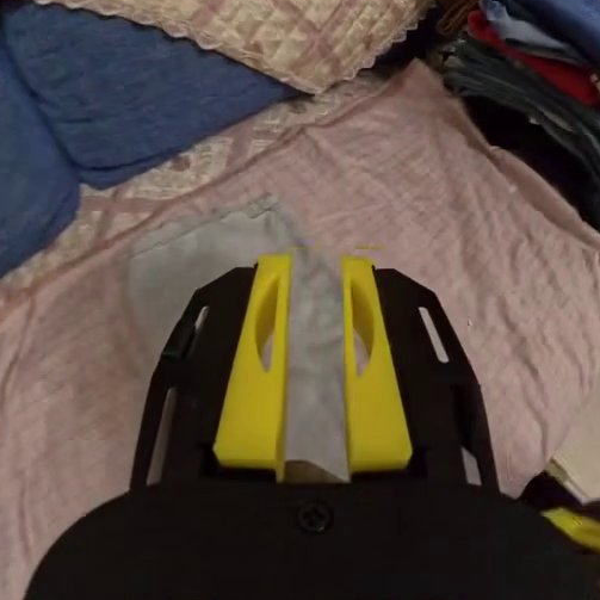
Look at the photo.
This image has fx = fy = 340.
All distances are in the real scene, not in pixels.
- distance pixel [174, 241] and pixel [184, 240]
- 1.6 centimetres
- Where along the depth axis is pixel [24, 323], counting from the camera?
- 43.8 centimetres
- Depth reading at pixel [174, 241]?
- 52.0 centimetres
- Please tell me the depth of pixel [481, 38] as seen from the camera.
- 46.8 centimetres
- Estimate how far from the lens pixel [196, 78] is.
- 45.6 centimetres
